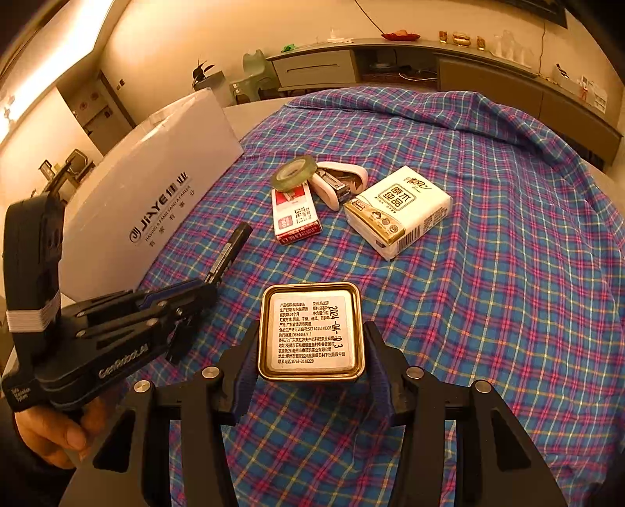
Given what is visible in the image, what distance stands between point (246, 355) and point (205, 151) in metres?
0.282

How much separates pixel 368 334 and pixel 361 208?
104mm

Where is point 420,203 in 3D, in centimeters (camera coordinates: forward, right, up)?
(16.5, 8.2, 4.6)

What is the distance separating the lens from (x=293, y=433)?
125mm

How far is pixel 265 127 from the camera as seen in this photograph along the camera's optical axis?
36.3 centimetres

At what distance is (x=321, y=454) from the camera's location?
0.374 feet

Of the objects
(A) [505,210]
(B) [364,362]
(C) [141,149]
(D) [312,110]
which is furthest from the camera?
(D) [312,110]

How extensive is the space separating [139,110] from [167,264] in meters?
5.036

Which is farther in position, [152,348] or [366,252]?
[366,252]

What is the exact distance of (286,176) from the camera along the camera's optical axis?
0.225 meters

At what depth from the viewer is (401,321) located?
0.480 ft

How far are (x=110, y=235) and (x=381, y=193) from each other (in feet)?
0.892

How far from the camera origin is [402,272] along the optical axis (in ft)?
0.542

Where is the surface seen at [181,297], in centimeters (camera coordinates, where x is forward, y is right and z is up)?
(15.0, -9.2, -2.3)

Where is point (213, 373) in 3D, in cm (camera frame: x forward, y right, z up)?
(7.4, -3.5, -3.9)

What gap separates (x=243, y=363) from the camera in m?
0.083

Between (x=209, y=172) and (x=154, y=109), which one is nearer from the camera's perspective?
(x=209, y=172)

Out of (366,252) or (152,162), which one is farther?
(152,162)

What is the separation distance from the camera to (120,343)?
0.085m

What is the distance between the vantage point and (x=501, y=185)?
17.8 cm

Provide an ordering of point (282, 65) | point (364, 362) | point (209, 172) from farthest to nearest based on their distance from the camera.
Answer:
point (282, 65) → point (209, 172) → point (364, 362)

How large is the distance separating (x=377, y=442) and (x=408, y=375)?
69 mm

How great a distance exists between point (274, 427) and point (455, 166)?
287 mm
